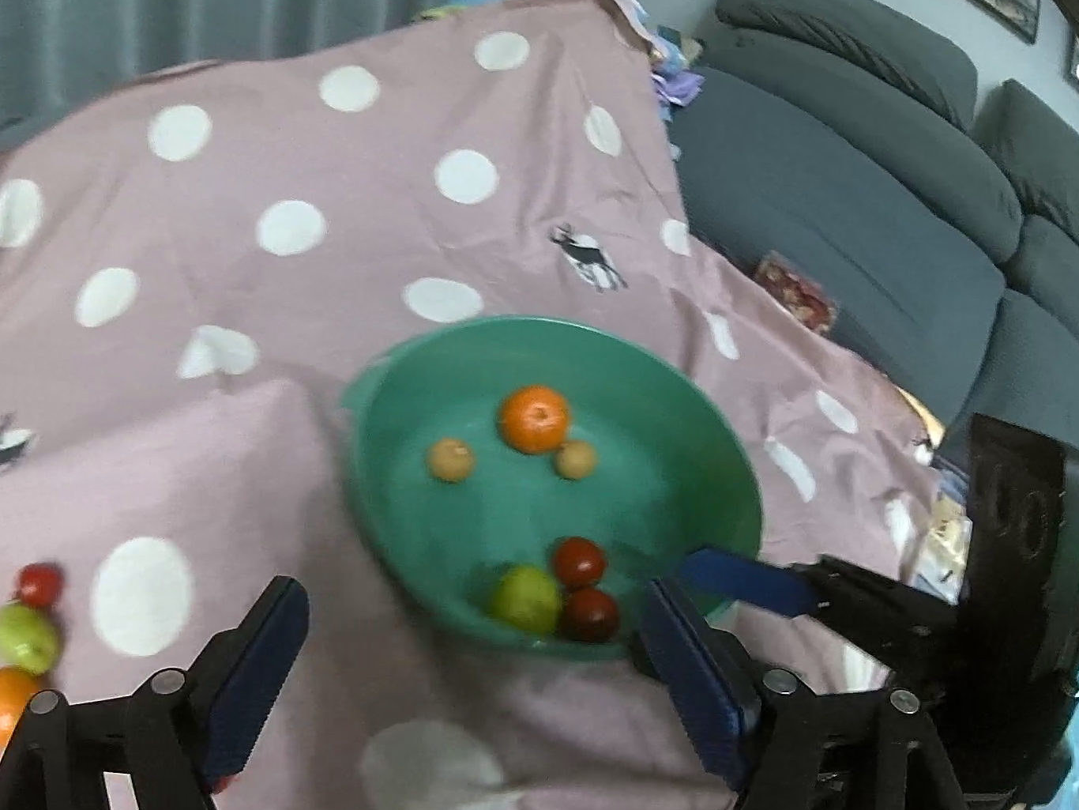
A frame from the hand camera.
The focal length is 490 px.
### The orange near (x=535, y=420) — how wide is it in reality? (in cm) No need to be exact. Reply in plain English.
About 5 centimeters across.

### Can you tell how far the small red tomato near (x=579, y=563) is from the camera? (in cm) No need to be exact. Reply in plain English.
Roughly 25 centimeters from the viewpoint.

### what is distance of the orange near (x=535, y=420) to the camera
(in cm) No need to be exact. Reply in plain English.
Its depth is about 30 centimeters.

